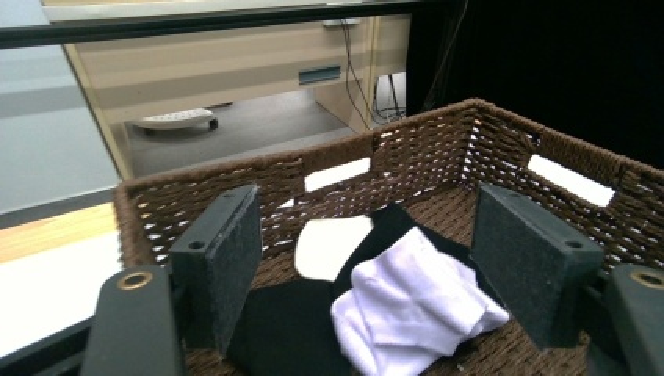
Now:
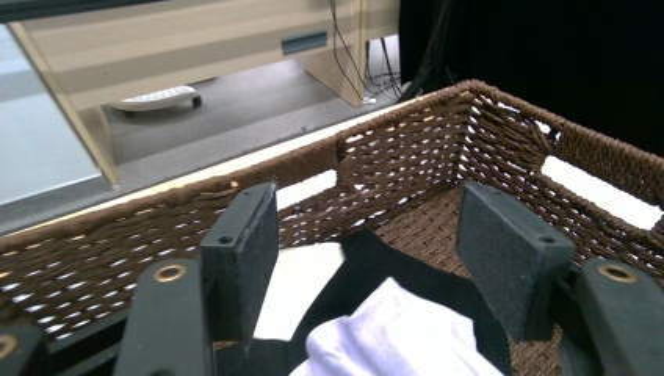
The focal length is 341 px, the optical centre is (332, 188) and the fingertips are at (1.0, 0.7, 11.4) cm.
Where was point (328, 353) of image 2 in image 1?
[369, 278]
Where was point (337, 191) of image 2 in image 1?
[370, 176]
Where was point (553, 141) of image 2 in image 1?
[536, 143]
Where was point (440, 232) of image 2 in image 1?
[448, 217]
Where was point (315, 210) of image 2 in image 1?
[353, 189]
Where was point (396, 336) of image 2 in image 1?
[421, 261]
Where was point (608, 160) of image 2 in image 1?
[575, 155]
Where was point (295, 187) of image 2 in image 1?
[341, 167]
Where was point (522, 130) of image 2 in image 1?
[513, 135]
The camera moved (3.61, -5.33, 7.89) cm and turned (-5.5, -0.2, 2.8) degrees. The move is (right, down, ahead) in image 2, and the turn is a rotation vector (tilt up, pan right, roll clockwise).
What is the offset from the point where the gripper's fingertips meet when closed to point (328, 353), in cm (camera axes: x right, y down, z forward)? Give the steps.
Same point in image 1: (369, 278)
Lens distortion: small
With the camera's turn undone = (369, 278) rotated by (5.5, 0.2, -2.8) degrees = (373, 242)
Disparity in y = 242 - 353 = -111 px
Pixels from centre = 242 - 188 = 54 px
Depth = (focal length × move down - pixels from centre × move ahead) / disparity = (341 × (-5.33) - 54 × 7.89) / (-111) = (-1817.53 - 426.06) / (-111) = -2243.59 / (-111) = 20.2 cm
Right of the camera = (x - centre x) × depth / focal length = (328 - 332) × 20.2 / 341 = -0.2 cm
Down from the camera = (y - centre y) × depth / focal length = (353 - 188) × 20.2 / 341 = 9.8 cm
From the fingertips = (right, down, depth) - fingertips = (-0.2, 9.8, 20.2) - (1.0, 0.7, 11.4) = (-1.2, 9.1, 8.8) cm
Between the fingers? no
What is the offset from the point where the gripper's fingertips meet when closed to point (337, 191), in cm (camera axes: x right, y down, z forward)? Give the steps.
Same point in image 1: (370, 176)
Lens distortion: small
With the camera's turn undone = (370, 176) rotated by (5.5, 0.2, -2.8) degrees = (370, 141)
Disparity in y = 141 - 191 = -50 px
Pixels from centre = 141 - 188 = -47 px
Depth = (focal length × move down - pixels from centre × move ahead) / disparity = (341 × (-5.33) - (-47) × 7.89) / (-50) = (-1817.53 - (-370.83)) / (-50) = -1446.7 / (-50) = 28.9 cm
Right of the camera = (x - centre x) × depth / focal length = (337 - 332) × 28.9 / 341 = 0.4 cm
Down from the camera = (y - centre y) × depth / focal length = (191 - 188) × 28.9 / 341 = 0.3 cm
From the fingertips = (right, down, depth) - fingertips = (0.4, 0.3, 28.9) - (1.0, 0.7, 11.4) = (-0.6, -0.4, 17.5) cm
Between the fingers? no
